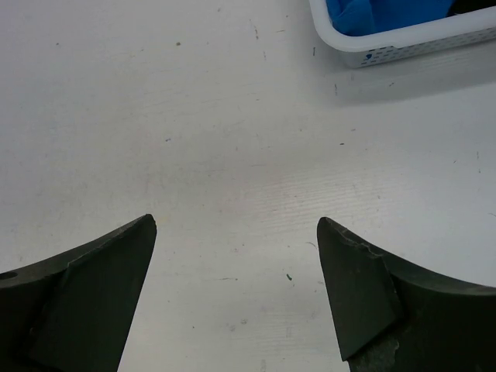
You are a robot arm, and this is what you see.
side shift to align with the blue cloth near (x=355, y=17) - 10.4 cm right.
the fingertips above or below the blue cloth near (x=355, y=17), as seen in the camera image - Below.
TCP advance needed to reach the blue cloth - 22.0 cm.
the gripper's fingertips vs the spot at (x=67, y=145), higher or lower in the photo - Lower.
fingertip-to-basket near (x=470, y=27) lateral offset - 19.5 cm right.
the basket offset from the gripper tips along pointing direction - 19.0 cm.
